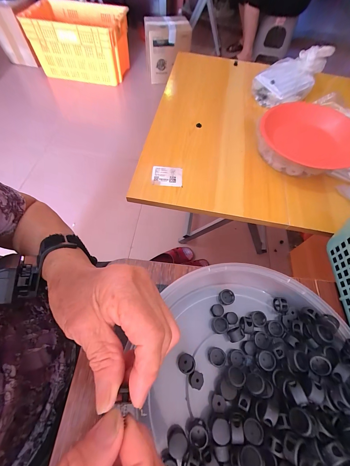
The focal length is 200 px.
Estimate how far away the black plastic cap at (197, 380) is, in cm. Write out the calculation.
Edge pixels: (196, 370), (196, 389)
Actual size ~ 1.9 cm
Size in pixels = 389 - 370 = 19 px
Distance from the camera = focal length * actual size / size in pixels = 200 * 1.9 / 19 = 20.0 cm
